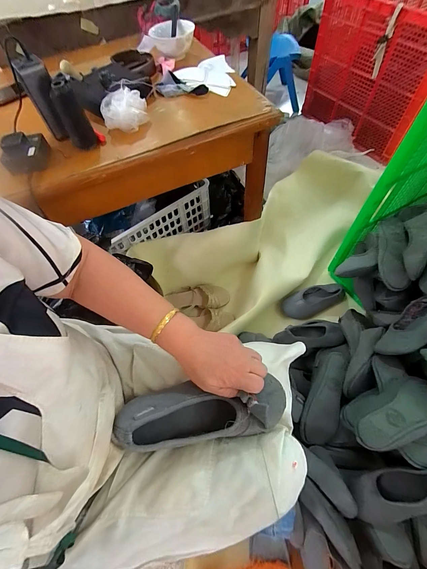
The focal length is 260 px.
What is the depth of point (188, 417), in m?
0.327
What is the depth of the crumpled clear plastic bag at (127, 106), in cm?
54.9
